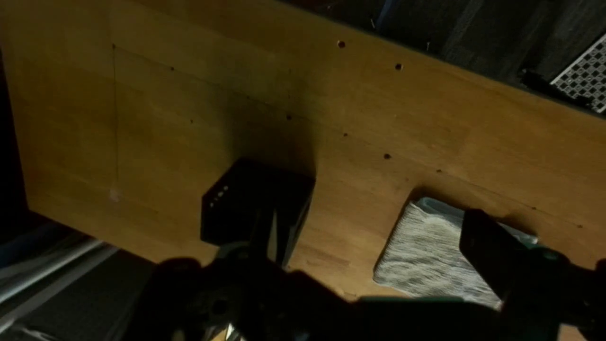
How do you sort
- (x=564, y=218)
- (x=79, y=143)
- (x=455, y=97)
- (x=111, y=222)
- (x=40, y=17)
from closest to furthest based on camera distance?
(x=455, y=97) → (x=564, y=218) → (x=40, y=17) → (x=79, y=143) → (x=111, y=222)

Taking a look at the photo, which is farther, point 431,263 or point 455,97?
point 431,263

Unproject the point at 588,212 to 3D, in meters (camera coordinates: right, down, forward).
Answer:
(0.395, 0.056, 0.483)

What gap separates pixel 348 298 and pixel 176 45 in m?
0.545

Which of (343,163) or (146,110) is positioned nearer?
(343,163)

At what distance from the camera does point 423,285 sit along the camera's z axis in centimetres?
60.6

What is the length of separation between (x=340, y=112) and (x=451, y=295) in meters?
0.374

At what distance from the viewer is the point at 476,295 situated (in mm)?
585

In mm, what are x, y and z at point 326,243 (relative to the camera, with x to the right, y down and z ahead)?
(40, 129, 633)

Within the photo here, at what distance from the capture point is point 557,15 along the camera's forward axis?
1.146m

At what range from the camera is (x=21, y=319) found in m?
1.063

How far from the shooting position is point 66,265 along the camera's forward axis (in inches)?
47.41

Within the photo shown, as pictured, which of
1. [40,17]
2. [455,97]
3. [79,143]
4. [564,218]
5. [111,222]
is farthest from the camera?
[111,222]

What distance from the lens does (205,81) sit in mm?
538

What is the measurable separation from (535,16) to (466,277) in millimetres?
1041

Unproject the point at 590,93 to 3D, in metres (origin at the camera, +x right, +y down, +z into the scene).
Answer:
(0.994, -0.274, 1.209)

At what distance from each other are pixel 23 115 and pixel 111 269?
30.42 inches

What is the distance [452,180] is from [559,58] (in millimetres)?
1040

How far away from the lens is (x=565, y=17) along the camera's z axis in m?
1.145

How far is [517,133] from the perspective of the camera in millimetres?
457

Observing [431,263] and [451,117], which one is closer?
[451,117]

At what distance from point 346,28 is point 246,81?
0.541 ft

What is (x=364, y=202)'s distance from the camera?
569 mm
